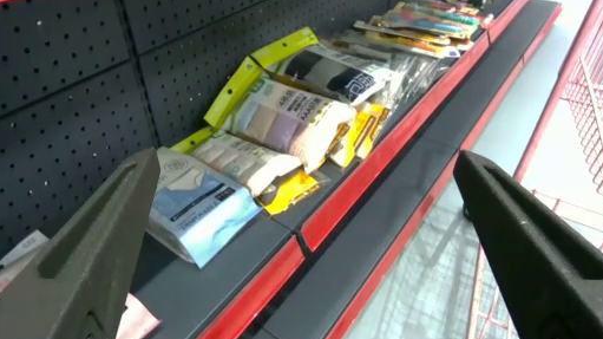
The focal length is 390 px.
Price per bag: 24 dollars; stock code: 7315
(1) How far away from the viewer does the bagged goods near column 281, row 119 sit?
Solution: ~641mm
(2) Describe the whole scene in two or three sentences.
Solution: Bags and packets, several with yellow, white or blue packaging, lie along a dark shelf against a black perforated back panel. The shelf edges are trimmed in red, and a pale floor and reddish wire mesh are visible on the right. Two dark gripper jaws reach in from the left and right sides of the view.
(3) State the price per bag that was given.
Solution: The price per bag is 24 dollars.
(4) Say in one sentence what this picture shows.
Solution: A gripper's dark jaws frame a dark store shelf with red edging that holds a row of packaged goods in bags.
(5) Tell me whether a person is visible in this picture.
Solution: No, nobody is visible.
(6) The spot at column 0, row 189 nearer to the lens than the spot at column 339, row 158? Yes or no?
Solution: Yes
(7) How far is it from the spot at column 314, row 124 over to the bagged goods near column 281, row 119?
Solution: ~60mm
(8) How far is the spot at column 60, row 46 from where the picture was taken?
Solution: ~484mm
